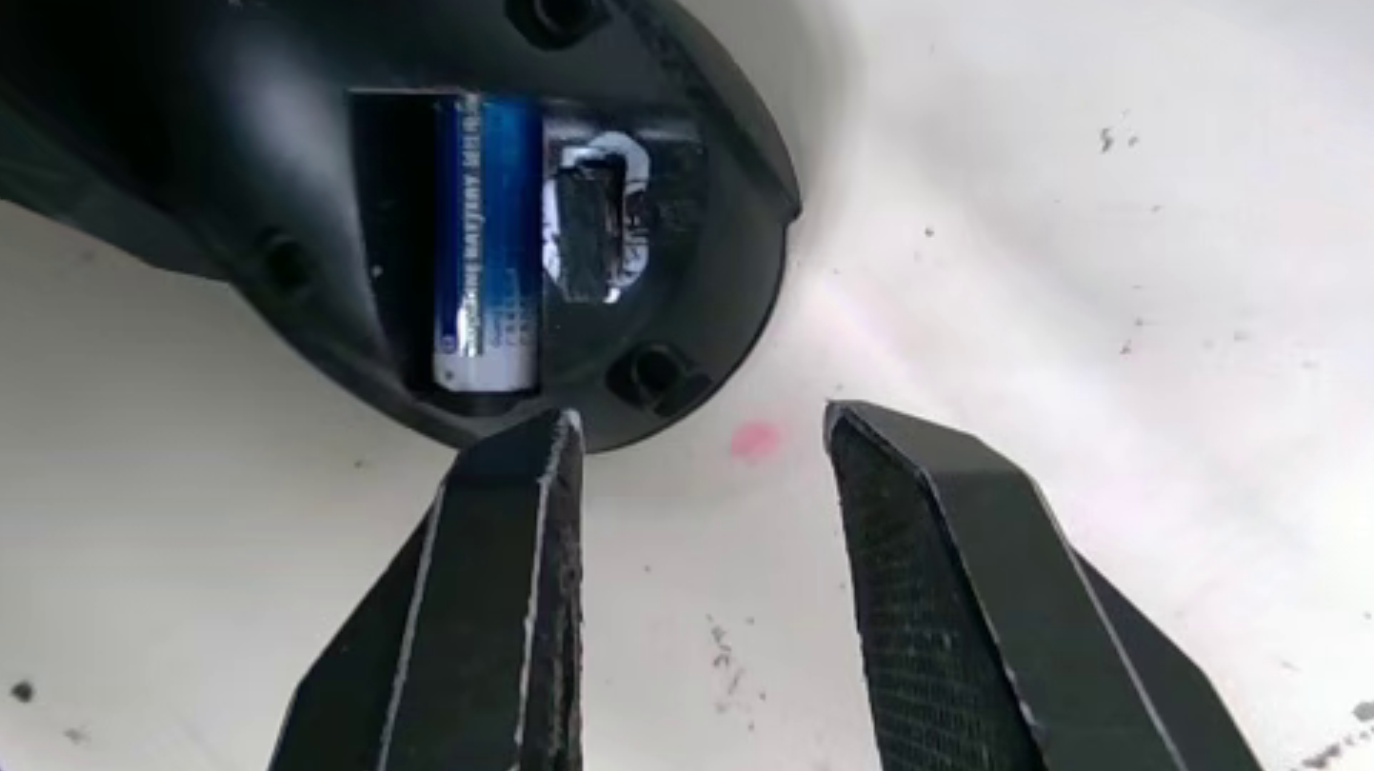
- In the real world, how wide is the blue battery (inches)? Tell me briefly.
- For the blue battery, the width is 0.5in.
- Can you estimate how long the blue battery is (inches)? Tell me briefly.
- The length of the blue battery is about 1.3in.
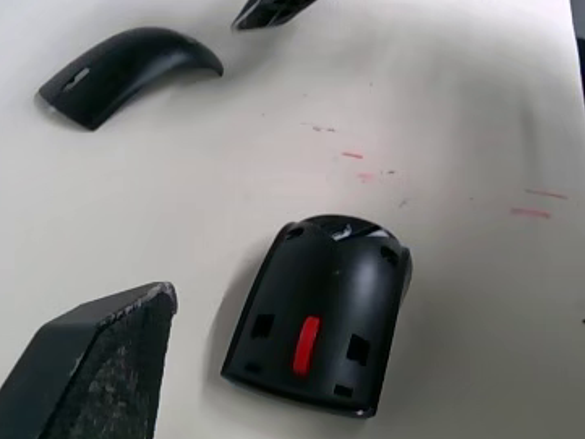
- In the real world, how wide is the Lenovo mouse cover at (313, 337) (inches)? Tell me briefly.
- For the Lenovo mouse cover at (313, 337), the width is 2.2in.
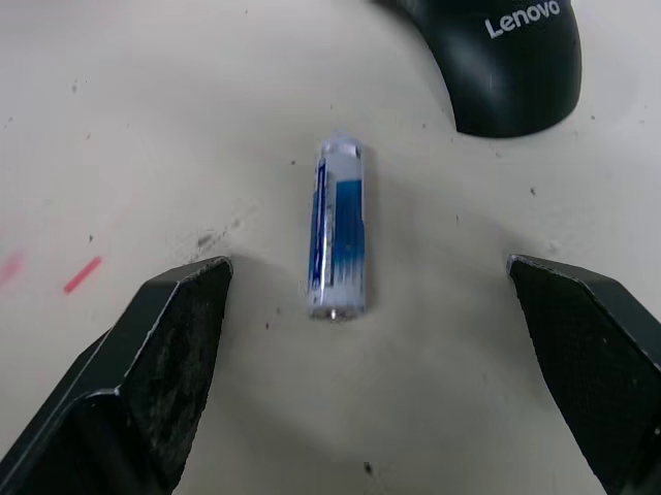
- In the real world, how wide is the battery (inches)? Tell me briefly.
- For the battery, the width is 0.5in.
